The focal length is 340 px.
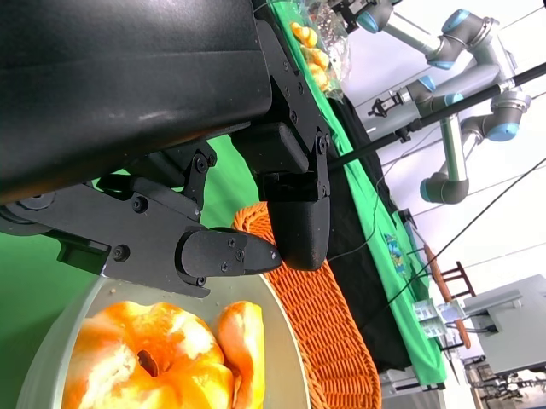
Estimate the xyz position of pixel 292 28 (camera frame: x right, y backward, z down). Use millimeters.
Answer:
(41, -1002, -534)

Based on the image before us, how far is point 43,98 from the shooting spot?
0.047 metres

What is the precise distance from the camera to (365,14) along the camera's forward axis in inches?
53.47

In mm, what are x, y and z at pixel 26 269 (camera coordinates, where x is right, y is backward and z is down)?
(-166, -216, 43)

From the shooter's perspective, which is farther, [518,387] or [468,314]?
[518,387]

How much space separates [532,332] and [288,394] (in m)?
1.325

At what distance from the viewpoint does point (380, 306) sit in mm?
944

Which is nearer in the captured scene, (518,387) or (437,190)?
(437,190)

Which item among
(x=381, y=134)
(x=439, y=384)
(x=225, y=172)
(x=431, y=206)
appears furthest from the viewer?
(x=431, y=206)

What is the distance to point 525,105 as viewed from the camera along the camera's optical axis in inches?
58.20

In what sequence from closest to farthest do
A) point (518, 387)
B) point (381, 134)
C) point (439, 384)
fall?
point (439, 384) < point (381, 134) < point (518, 387)

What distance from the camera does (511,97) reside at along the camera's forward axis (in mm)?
1470

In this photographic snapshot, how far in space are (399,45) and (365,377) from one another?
1786 mm

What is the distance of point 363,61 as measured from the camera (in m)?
1.831

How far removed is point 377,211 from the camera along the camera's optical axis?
1.074 m

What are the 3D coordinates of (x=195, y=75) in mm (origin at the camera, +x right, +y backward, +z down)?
(-17, -67, -26)

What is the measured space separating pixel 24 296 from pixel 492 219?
215.5 cm

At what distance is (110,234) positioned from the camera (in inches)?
3.16

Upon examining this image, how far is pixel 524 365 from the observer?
1.090m

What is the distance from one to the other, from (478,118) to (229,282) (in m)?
1.714

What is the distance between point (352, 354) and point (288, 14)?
95.2 centimetres

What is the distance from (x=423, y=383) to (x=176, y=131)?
3.569ft
